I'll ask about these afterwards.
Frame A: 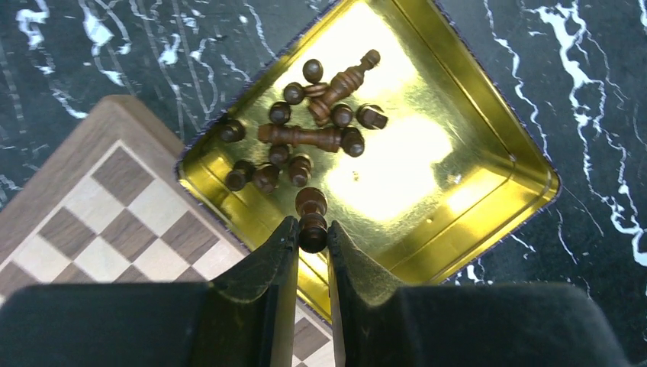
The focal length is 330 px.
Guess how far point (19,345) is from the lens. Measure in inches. 1.2
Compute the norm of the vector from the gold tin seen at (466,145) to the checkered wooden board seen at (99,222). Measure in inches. 10.4
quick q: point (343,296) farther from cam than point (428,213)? No.
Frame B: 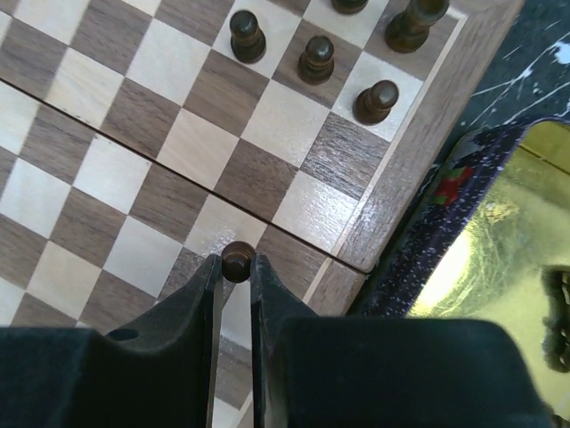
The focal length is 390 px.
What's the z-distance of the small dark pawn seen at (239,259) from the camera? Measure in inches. 5.5
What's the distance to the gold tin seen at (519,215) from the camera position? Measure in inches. 7.8
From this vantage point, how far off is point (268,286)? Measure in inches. 4.2
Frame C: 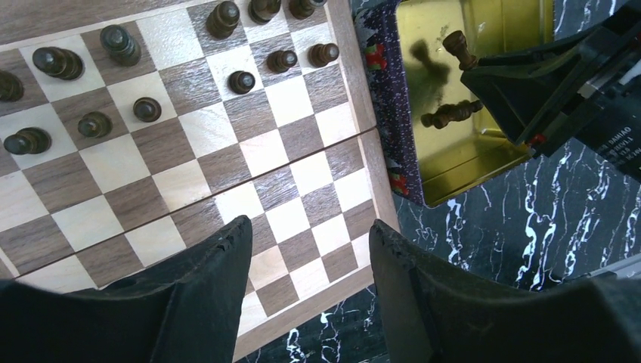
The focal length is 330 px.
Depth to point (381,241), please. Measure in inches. 4.6
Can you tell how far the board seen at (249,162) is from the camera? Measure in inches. 9.4
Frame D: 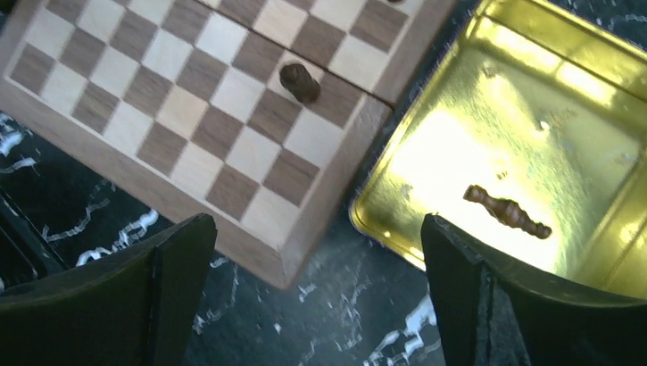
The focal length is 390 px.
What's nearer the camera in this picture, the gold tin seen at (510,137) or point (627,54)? point (627,54)
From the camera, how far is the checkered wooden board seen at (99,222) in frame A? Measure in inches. 8.9
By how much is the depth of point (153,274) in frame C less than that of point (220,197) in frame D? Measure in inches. 7.5
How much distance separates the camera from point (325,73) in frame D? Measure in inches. 10.2
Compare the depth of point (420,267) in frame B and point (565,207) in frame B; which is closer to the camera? point (420,267) in frame B
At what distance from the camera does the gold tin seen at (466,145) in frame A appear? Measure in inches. 9.3
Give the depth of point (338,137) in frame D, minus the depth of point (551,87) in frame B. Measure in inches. 2.2
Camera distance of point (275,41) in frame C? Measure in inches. 8.9
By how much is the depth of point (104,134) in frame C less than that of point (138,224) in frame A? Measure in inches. 1.3
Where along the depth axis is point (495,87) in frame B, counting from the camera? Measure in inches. 7.9
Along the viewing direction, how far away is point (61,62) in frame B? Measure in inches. 6.8
